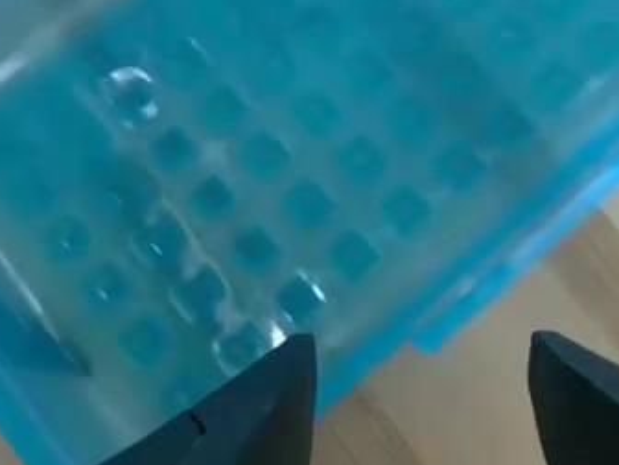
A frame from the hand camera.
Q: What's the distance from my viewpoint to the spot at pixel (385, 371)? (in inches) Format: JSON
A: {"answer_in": 6}
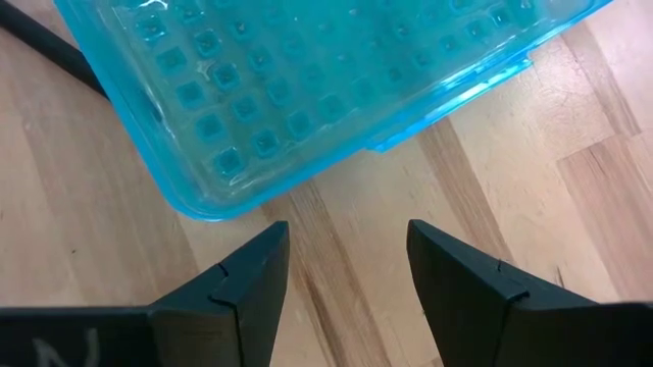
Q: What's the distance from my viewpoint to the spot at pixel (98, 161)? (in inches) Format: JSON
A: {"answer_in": 5}
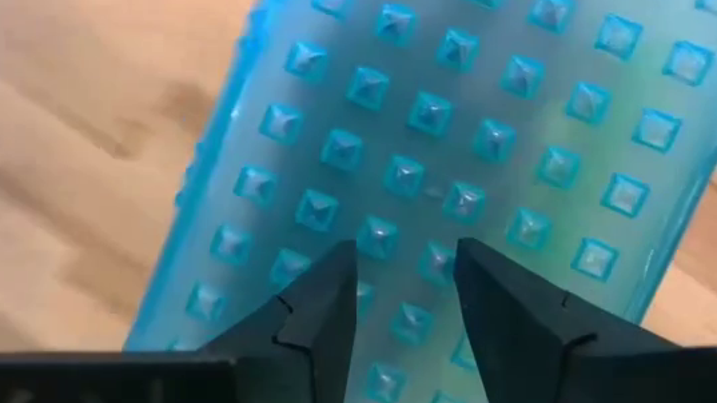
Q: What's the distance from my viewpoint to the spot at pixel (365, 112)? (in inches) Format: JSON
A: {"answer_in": 5}
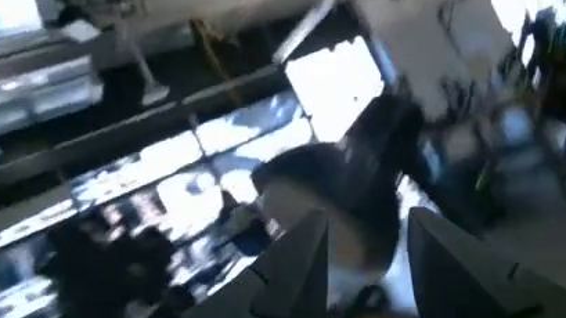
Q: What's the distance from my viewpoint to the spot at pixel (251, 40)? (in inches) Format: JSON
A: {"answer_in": 173}
